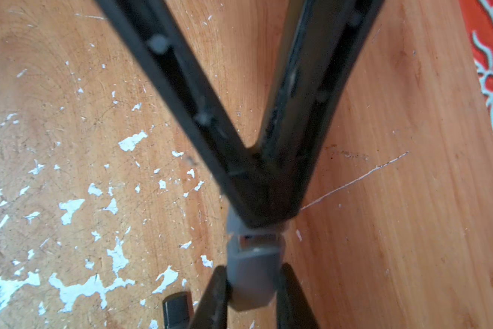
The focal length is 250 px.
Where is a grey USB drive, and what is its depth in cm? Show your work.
Pixel: (253, 288)
Edges: (226, 258), (282, 259)
Span in the image = √((282 - 226)² + (259 - 258)²) = 56 px
Actual span ≈ 2.0 cm
Distance from the camera = focal length × actual span / span in the image = 250 × 2.0 / 56 = 8.9 cm
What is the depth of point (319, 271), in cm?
23.1
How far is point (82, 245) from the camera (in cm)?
16.9
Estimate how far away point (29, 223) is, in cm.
16.0
